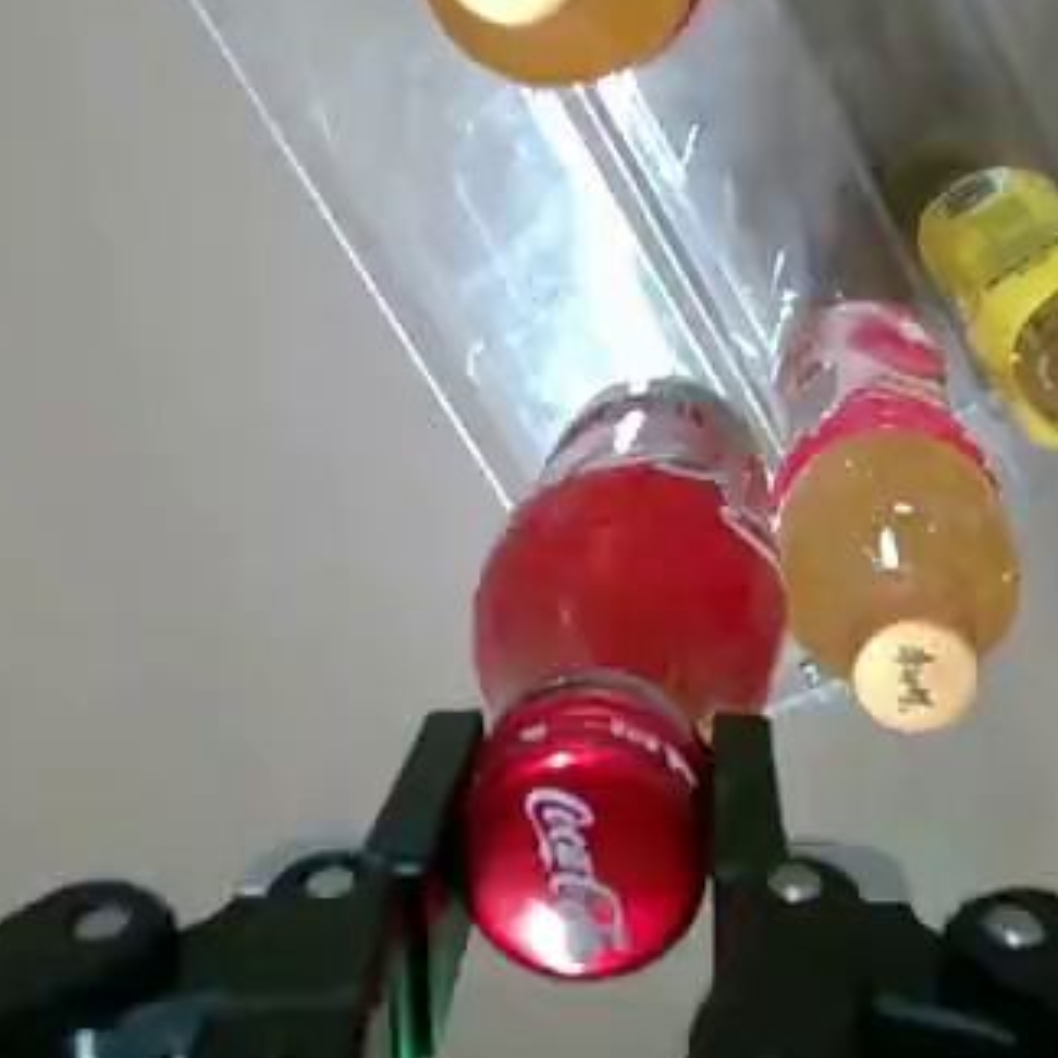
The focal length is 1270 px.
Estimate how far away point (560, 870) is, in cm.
13.0
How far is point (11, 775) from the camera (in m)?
0.685
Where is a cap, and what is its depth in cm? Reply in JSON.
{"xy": [586, 824], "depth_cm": 13.0}
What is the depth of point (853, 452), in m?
0.350
